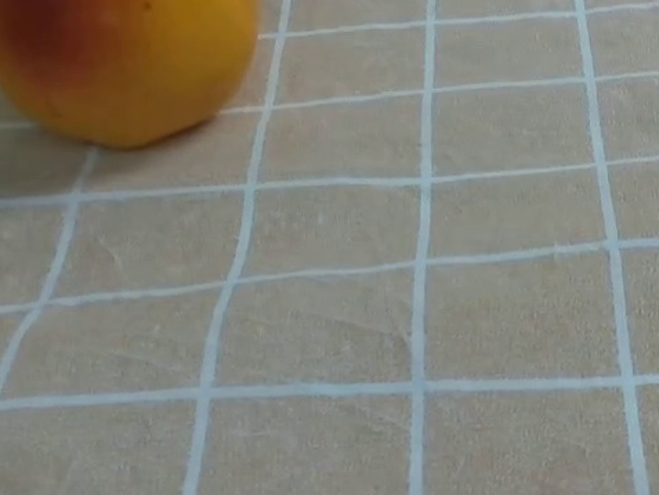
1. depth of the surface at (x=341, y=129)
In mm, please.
374mm, roughly.
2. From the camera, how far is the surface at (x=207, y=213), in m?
0.355m from the camera.
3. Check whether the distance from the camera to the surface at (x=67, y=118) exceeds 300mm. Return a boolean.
true
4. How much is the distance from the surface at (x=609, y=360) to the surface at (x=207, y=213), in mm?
About 123mm apart.
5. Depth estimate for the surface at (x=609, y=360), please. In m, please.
Roughly 0.293m.
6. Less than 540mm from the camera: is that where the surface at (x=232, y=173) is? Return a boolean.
true
